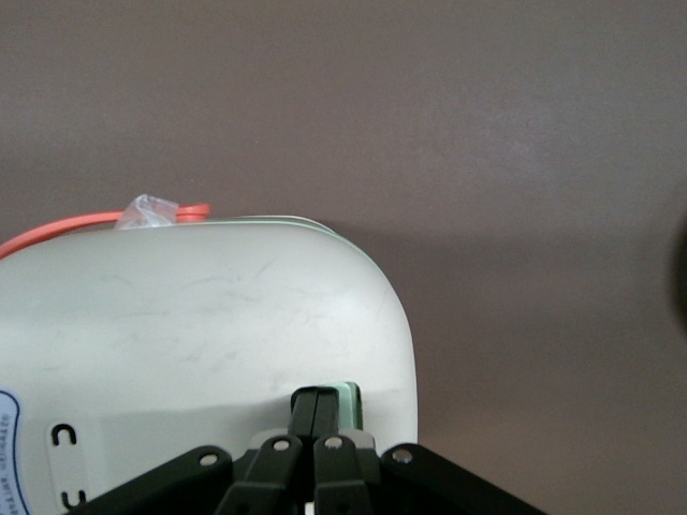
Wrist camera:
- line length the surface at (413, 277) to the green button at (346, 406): 0.188 meters
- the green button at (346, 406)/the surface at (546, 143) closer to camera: The green button at (346, 406)
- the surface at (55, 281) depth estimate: 0.154 meters
